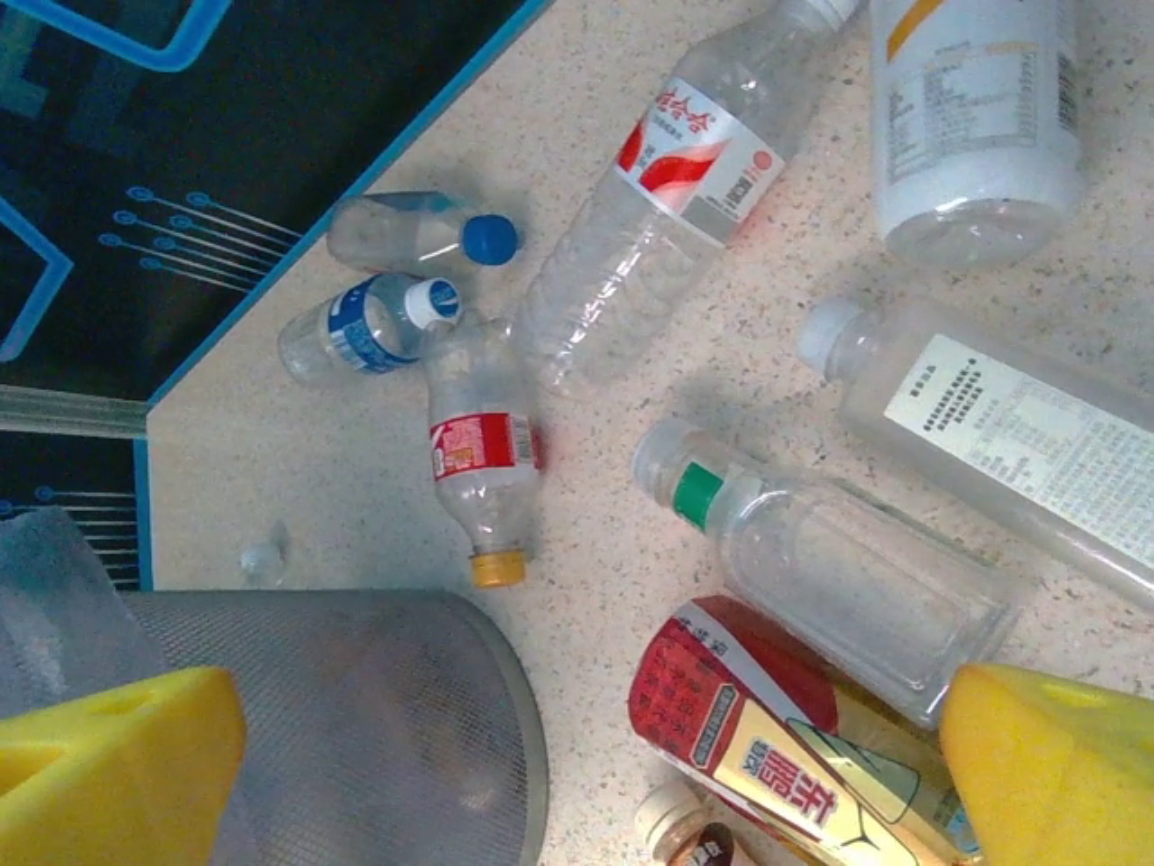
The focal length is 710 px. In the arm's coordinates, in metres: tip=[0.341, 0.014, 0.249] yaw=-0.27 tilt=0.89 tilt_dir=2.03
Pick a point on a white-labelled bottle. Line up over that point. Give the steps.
White-labelled bottle: at (1039, 442)
Going straight down, the gripper lands at: (947, 611)
Error right in the image ≈ 0.033 m
Error up in the image ≈ 0.053 m
Image right, in the arm's axes = (cos(yaw), sin(yaw)) = (cos(-0.27), sin(-0.27)) = (0.964, -0.267)
Image up, in the arm's axes = (-sin(yaw), cos(yaw)) = (0.267, 0.964)
Move = error right × image right + error up × image up = 0.033 × (0.964, -0.267) + 0.053 × (0.267, 0.964) = (0.046, 0.042) m
Target = tip + move = (0.341, 0.014) + (0.046, 0.042) = (0.387, 0.056) m
Distance to move = √(0.046² + 0.042²) = 0.062 m
Lined up to begin with (within 0.02 m)? 0.062 ≥ 0.02, so no
